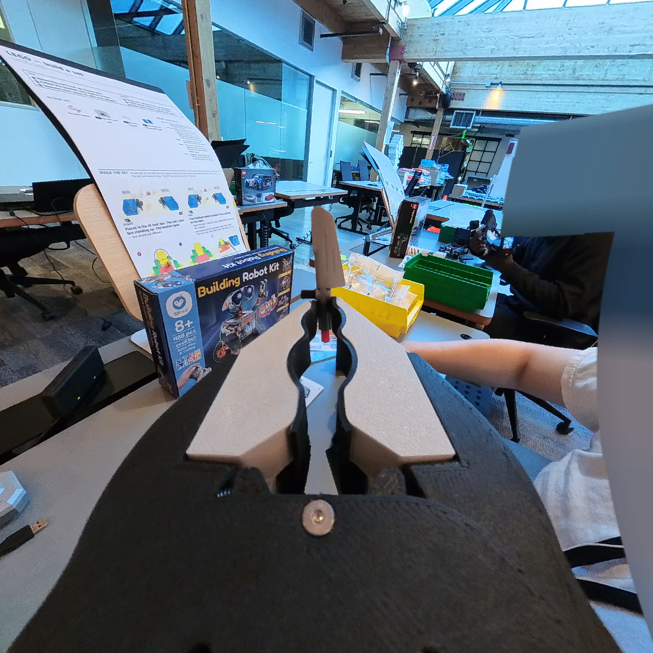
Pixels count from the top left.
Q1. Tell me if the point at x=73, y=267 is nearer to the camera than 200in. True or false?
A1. true

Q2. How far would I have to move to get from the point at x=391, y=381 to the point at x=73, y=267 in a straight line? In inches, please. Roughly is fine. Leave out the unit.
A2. 131

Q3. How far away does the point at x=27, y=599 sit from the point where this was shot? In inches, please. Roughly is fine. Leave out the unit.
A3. 11

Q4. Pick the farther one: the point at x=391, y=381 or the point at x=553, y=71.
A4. point at x=553, y=71

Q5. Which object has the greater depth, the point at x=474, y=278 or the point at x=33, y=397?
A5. point at x=474, y=278

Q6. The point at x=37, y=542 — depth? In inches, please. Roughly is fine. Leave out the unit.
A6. 13

